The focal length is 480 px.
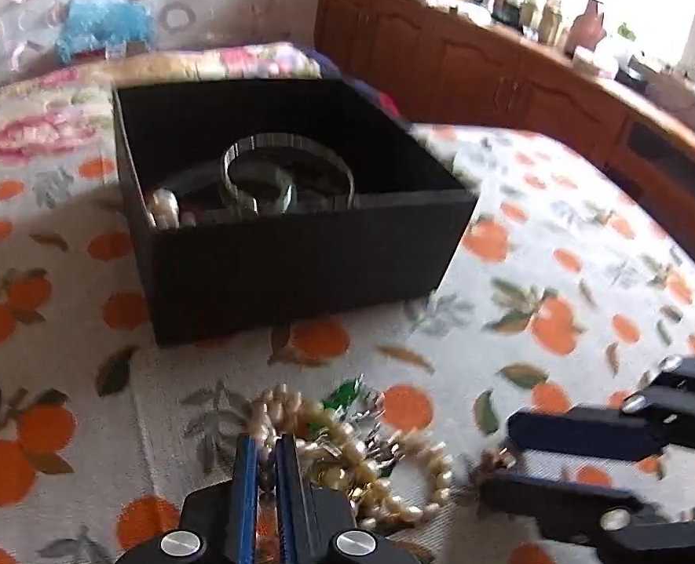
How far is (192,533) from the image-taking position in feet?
0.247

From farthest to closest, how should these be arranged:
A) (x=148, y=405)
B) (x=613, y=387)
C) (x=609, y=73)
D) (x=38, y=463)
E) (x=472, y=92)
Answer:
(x=472, y=92) → (x=609, y=73) → (x=613, y=387) → (x=148, y=405) → (x=38, y=463)

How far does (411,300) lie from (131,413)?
0.129 metres

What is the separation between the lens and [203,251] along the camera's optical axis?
0.144 m

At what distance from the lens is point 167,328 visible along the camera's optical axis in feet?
0.528

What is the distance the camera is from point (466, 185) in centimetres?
19.3

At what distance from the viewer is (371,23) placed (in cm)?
181.1

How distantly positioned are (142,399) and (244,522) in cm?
8.6

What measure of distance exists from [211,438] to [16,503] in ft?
0.225

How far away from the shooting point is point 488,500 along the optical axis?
0.479ft

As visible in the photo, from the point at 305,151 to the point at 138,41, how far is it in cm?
179.6

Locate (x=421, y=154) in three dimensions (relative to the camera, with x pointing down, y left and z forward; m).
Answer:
(-0.058, -0.034, 0.213)

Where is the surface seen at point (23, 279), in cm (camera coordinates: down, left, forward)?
(-0.4, 13.9, 17.6)

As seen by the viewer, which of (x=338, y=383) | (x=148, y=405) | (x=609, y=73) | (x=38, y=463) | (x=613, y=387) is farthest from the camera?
(x=609, y=73)

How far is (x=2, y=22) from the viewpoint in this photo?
130.6 cm

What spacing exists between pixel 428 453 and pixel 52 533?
0.127 meters

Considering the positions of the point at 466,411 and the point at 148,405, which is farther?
the point at 466,411

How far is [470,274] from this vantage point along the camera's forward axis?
0.244 metres

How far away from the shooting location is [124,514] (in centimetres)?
11.9

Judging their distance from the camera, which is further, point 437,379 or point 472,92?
point 472,92

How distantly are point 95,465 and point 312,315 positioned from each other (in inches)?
3.97

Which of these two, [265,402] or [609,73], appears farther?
[609,73]

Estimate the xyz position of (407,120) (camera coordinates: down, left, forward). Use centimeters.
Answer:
(-63.2, -25.0, 181.8)
